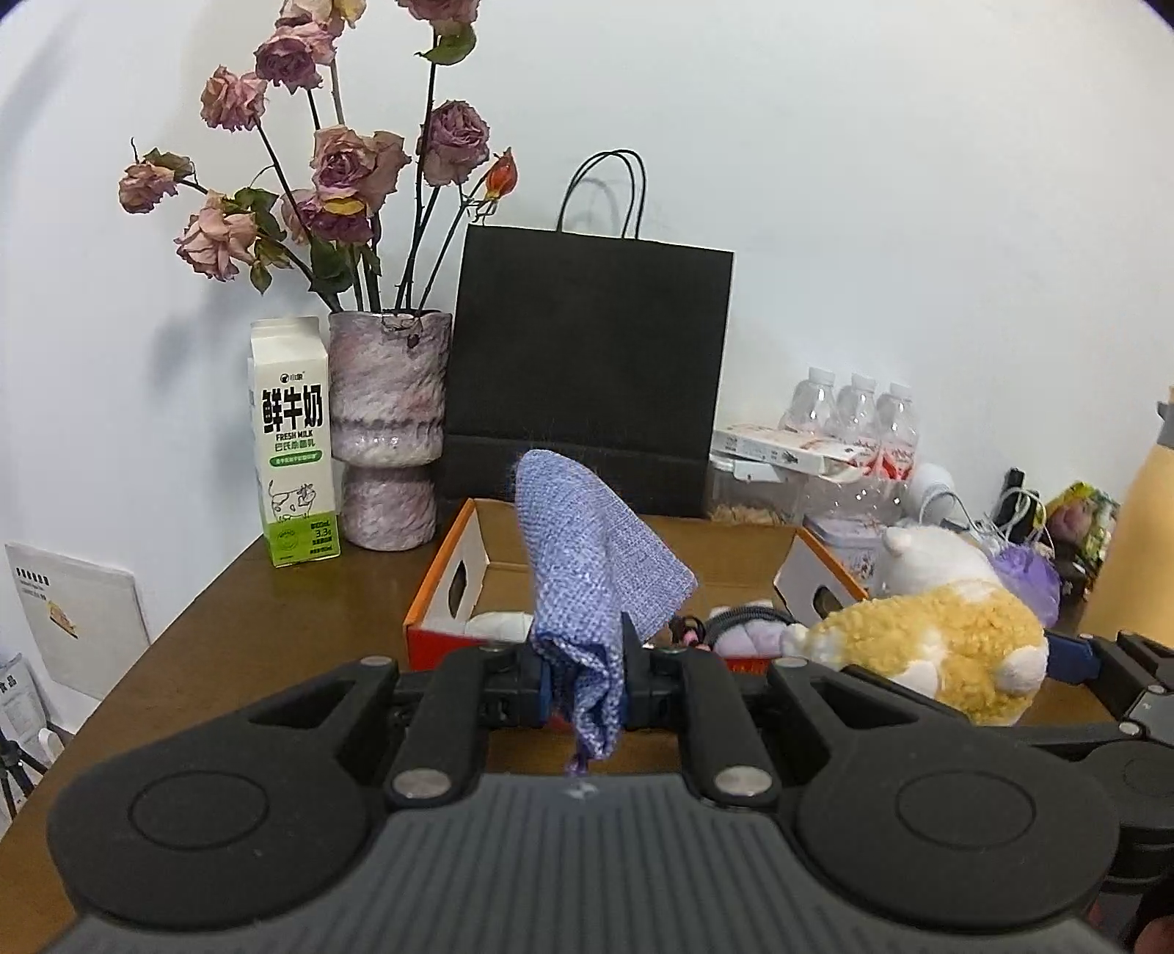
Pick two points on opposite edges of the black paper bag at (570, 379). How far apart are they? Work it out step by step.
Physical size: about 25.1 cm
Endpoints: (448, 364), (716, 397)
Size in the image = sqrt((716 - 448)^2 + (397 - 364)^2) = 270 px
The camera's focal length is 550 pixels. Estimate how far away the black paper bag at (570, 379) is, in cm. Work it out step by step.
Distance from the camera = focal length * physical size / size in the image = 550 * 25.1 / 270 = 51.1 cm
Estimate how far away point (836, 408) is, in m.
0.614
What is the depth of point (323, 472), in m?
0.476
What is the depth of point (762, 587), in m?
0.534
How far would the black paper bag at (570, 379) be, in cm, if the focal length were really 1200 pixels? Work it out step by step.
Distance from the camera = focal length * physical size / size in the image = 1200 * 25.1 / 270 = 111.6 cm
